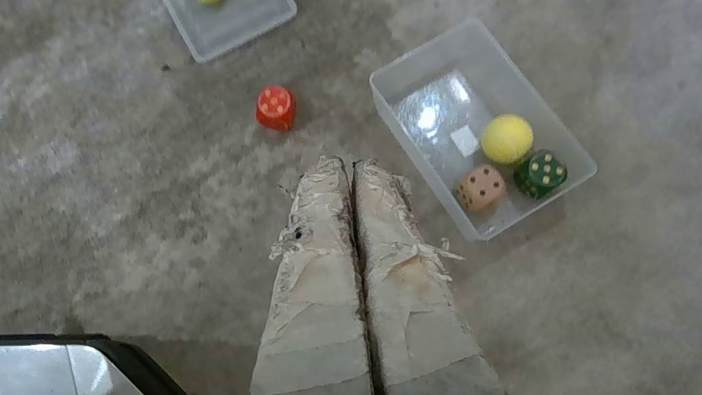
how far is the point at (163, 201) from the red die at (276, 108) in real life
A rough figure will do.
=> roughly 0.22 m
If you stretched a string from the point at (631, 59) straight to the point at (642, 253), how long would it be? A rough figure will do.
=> roughly 0.29 m
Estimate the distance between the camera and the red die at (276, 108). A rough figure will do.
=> roughly 0.66 m
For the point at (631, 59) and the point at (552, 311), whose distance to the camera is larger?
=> the point at (631, 59)
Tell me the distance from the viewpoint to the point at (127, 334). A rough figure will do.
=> roughly 0.63 m
